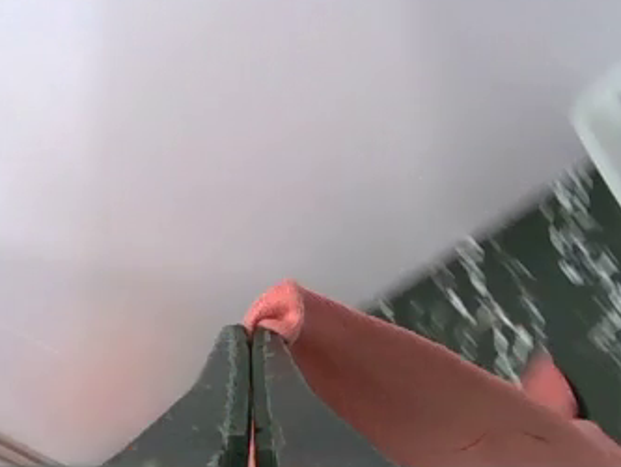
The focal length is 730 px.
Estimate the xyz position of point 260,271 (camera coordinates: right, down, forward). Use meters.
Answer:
(-0.067, 0.051, 0.958)

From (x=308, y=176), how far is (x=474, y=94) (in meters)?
0.208

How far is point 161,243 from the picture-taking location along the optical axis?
914 millimetres

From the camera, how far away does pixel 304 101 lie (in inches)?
31.79

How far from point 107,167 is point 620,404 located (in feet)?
1.932

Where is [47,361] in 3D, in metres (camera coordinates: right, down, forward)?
(-0.382, 0.186, 1.031)

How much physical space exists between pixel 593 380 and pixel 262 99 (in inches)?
17.35

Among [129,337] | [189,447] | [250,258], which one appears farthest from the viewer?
[129,337]

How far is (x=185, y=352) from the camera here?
1.043 meters

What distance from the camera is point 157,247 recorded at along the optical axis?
918mm

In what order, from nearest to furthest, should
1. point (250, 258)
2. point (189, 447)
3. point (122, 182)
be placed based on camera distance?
point (189, 447), point (122, 182), point (250, 258)

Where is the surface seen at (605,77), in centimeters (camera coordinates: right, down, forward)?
(32.1, -17.0, 82.3)

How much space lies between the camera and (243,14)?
2.425 ft

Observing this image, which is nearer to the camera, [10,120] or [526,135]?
[10,120]

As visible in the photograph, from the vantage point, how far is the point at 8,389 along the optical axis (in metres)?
1.063

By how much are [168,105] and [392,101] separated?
0.808 feet

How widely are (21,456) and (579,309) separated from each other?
0.872m

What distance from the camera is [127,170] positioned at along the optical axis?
2.764ft

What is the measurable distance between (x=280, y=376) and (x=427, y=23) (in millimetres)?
703

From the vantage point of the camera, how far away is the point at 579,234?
2.739 feet

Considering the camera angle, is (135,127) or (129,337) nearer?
(135,127)

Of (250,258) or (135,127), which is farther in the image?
(250,258)

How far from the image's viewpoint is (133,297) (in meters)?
0.968
